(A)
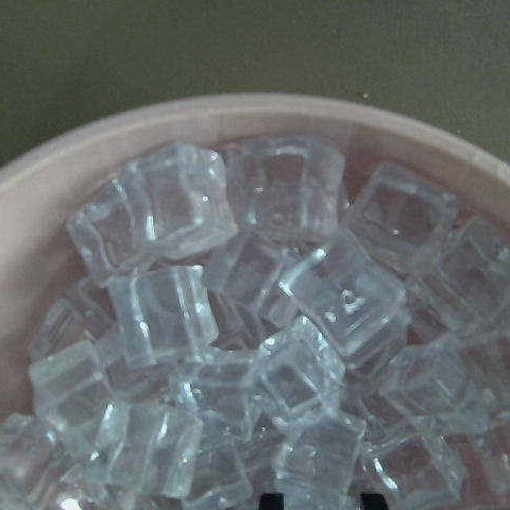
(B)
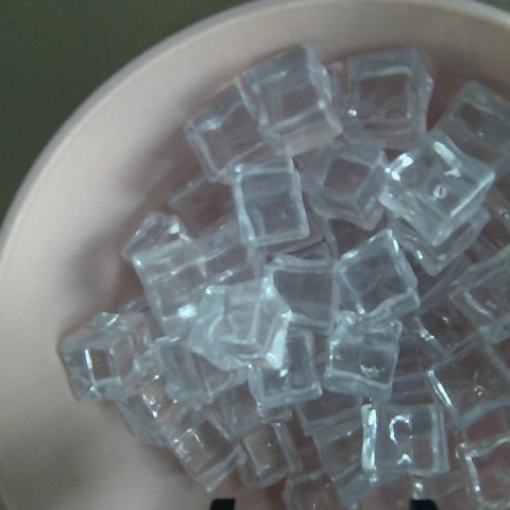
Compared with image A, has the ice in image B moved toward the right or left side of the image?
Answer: right
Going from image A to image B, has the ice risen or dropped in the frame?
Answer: risen
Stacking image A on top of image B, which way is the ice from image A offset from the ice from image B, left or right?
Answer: left
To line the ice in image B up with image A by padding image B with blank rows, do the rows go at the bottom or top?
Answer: top
